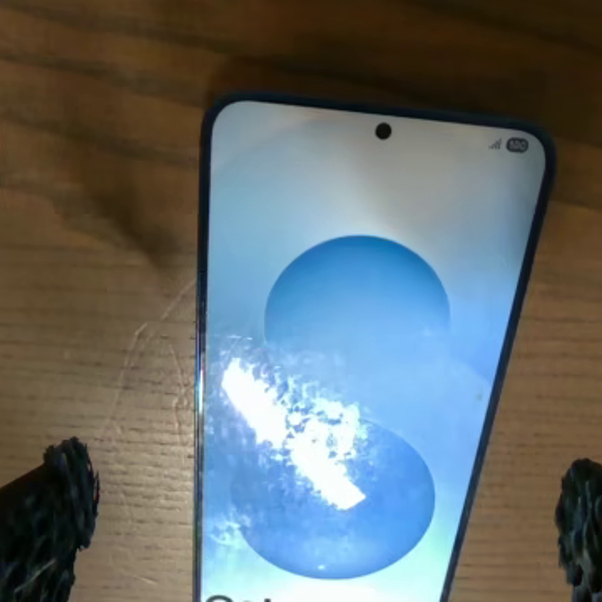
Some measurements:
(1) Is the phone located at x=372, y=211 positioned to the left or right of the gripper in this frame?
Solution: right
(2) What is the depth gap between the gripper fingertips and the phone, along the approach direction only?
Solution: approx. 1.7 inches
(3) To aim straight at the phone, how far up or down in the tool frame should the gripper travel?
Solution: up: 1.5 inches
